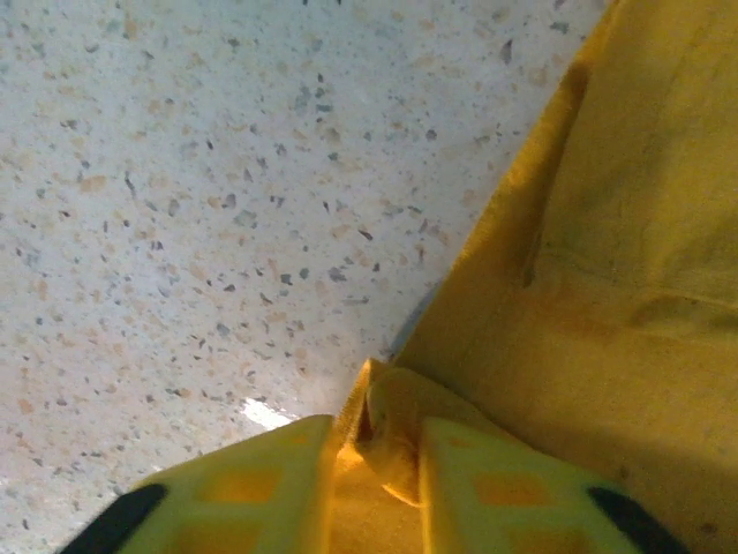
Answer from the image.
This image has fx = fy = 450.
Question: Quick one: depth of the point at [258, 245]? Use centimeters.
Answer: 10.4 cm

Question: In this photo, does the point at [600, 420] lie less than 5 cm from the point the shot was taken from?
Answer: no

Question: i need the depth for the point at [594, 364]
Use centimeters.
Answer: 8.9 cm

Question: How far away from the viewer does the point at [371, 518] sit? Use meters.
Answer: 0.099 m

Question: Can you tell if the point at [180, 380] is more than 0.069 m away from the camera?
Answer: yes

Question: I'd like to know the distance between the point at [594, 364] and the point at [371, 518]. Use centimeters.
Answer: 5.8 cm

